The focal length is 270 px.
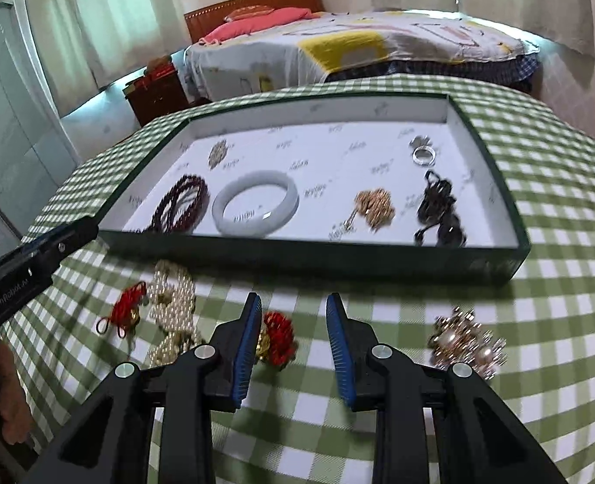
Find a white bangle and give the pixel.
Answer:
[255, 202]

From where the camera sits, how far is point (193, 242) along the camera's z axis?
0.154 meters

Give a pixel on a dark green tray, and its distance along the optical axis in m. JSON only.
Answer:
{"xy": [316, 255], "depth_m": 0.136}

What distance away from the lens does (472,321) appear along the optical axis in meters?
0.114

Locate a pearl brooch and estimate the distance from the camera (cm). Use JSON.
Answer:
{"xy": [466, 342], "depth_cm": 10.0}

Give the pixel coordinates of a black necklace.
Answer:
(440, 211)

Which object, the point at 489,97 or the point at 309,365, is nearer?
the point at 309,365

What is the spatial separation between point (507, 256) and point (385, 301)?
71 millimetres

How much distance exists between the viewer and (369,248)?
122mm

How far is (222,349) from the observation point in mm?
78

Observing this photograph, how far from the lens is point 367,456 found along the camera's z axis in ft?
0.290

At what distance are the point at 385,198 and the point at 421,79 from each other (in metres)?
0.377

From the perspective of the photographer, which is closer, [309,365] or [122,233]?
[309,365]

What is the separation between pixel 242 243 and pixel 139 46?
2521 millimetres

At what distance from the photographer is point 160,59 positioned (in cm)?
158.8

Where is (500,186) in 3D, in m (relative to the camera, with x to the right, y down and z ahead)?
(0.130, -0.035, 0.133)

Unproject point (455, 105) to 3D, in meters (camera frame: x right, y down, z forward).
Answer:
(0.157, -0.134, 0.207)

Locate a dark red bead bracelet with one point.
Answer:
(183, 202)

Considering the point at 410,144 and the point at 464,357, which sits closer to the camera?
the point at 464,357

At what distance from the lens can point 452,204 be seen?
6.25 inches

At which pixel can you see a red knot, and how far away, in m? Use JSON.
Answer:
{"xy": [124, 311], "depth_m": 0.151}

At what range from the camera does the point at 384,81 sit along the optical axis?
1.320ft

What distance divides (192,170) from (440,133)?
27.2cm
